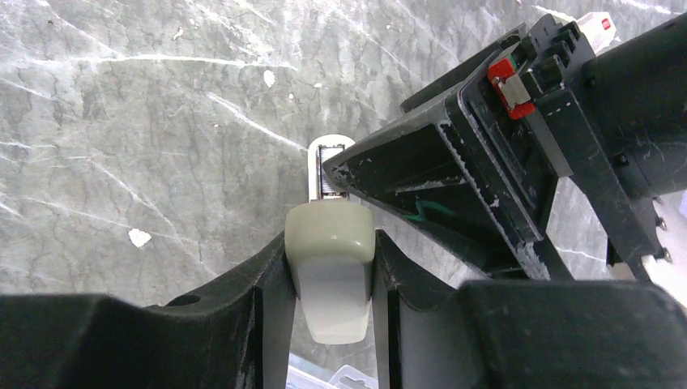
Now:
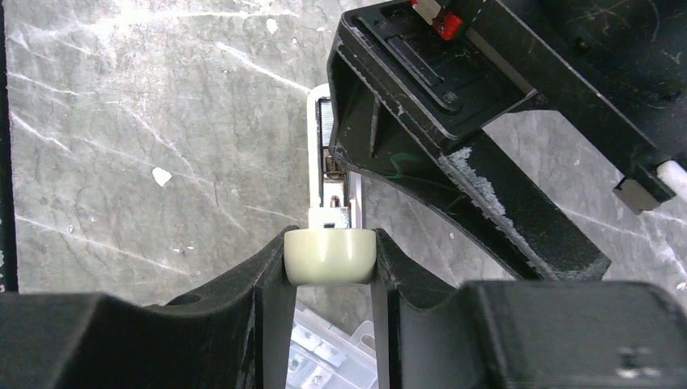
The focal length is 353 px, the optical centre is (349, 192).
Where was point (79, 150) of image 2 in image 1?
[33, 213]
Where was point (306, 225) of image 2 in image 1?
hidden
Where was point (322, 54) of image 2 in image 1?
[316, 111]
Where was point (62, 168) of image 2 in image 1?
[10, 235]
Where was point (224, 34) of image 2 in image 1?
[216, 84]
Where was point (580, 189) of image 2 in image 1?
hidden
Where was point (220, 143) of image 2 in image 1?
[207, 202]
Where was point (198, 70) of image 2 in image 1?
[186, 123]
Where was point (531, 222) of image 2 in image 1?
moved
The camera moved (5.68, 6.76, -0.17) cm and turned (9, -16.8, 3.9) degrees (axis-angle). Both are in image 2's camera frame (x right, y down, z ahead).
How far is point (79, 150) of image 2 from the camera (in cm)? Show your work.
Match in image 1: (33, 213)
Lens distortion: small
With the camera's turn undone = (33, 213) rotated by (-9, 16.8, -3.9) degrees = (183, 276)
Disparity in y = 276 - 150 = 126 px
Pixels from centre = 276 - 192 = 84 px
Depth = (focal length × move down - pixels from centre × move ahead) / disparity = (353 × 6.76 - 84 × (-0.17)) / 126 = (2386.28 - (-14.28)) / 126 = 2400.56 / 126 = 19.1 cm
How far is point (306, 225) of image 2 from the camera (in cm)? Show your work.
Match in image 1: hidden, so can't triangulate
Depth ≈ 21.5 cm
